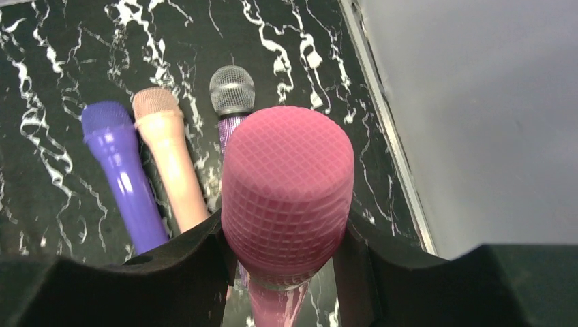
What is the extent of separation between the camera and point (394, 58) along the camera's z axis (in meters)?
0.38

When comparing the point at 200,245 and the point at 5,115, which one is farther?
the point at 5,115

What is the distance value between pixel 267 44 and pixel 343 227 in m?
0.32

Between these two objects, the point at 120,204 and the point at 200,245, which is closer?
the point at 200,245

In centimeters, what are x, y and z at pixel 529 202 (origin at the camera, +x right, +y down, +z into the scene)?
(22.1, 3.3, 26.9)

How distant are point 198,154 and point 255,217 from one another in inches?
10.72

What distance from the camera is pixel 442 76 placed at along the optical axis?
1.049 ft

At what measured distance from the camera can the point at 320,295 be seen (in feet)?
1.16

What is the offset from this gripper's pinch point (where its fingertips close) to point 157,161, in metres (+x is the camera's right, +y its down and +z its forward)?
(-0.136, -0.025, 0.157)

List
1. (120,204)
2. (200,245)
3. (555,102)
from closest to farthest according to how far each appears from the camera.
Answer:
(200,245) → (555,102) → (120,204)

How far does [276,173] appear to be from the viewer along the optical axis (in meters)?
0.08

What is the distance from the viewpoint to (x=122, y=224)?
323 mm

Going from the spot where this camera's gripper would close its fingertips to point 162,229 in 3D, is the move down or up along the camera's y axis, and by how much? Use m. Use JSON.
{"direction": "down", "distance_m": 0.047}

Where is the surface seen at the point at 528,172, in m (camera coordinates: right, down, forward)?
(0.214, 0.005, 0.261)

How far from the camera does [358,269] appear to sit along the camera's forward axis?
8.4 centimetres

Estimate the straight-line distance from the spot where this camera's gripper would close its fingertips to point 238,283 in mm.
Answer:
230

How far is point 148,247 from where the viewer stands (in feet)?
0.98

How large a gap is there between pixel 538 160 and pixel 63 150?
1.522ft

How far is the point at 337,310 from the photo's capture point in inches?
14.06

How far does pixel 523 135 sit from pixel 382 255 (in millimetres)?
260

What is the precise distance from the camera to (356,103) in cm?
37.8

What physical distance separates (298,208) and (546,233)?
0.29 m

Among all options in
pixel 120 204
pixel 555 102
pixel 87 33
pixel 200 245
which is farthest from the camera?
pixel 87 33

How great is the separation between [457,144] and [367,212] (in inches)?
5.11

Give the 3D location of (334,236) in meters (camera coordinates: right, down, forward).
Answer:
(0.015, 0.023, 0.099)

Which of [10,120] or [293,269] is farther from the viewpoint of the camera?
[10,120]

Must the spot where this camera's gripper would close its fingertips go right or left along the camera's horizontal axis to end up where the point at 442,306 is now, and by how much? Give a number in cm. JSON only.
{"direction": "right", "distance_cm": 2.5}
